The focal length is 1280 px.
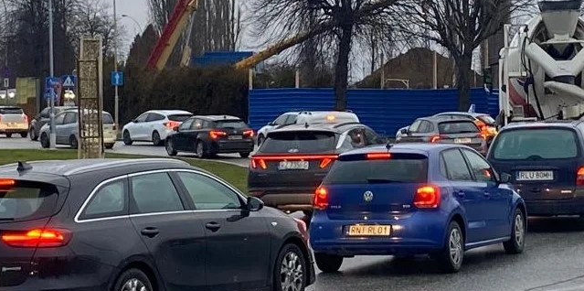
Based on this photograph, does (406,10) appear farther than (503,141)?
Yes

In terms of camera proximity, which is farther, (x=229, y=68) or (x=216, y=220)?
(x=229, y=68)

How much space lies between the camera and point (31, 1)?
77621 mm

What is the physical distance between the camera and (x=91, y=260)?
934cm

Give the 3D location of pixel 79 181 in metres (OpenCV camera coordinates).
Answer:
(-1.62, 0.27, 9.68)

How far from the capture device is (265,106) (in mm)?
59032

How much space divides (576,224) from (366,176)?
7.22m

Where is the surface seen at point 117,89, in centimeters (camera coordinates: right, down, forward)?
(-892, -287, 6525)

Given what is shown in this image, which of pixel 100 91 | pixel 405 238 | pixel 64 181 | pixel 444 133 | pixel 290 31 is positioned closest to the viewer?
pixel 64 181

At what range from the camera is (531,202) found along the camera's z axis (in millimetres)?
19203

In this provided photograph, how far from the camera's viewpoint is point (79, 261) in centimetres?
925

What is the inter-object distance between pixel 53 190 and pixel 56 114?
42.0 meters

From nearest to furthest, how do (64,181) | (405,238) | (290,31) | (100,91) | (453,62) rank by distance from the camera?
1. (64,181)
2. (405,238)
3. (100,91)
4. (290,31)
5. (453,62)

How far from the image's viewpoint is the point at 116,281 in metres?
9.54

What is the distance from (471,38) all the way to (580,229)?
3833 cm

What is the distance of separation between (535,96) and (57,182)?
1978 centimetres

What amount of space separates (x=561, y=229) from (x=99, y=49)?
11.2 metres

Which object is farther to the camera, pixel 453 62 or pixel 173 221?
pixel 453 62

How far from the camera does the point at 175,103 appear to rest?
6597 centimetres

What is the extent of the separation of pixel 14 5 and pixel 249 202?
227 feet

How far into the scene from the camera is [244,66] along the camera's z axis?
64.7 m

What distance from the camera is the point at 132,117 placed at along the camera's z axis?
6895 cm

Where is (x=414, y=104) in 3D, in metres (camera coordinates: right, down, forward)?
(5.40, -1.79, 56.72)
